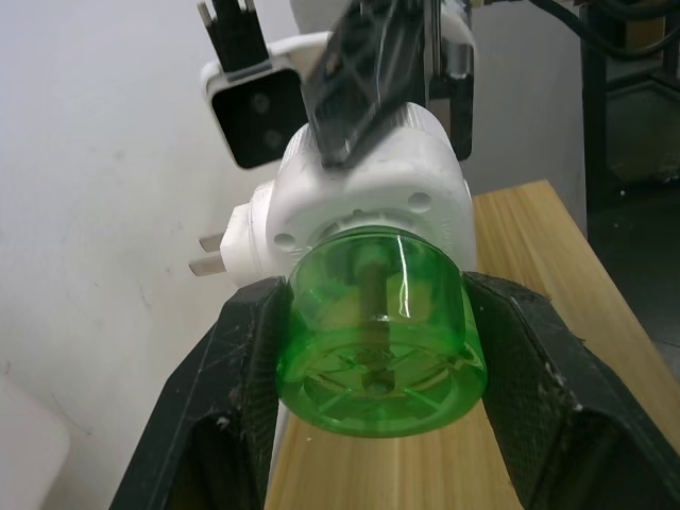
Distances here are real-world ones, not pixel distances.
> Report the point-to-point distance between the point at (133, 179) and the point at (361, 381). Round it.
25cm
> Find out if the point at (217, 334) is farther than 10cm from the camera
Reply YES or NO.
NO
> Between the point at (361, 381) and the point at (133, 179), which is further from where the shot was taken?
The point at (133, 179)
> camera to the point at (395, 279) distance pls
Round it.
8cm
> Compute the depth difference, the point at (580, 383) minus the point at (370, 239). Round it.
-3cm
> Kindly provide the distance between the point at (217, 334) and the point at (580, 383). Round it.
6cm
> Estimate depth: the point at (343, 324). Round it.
8cm
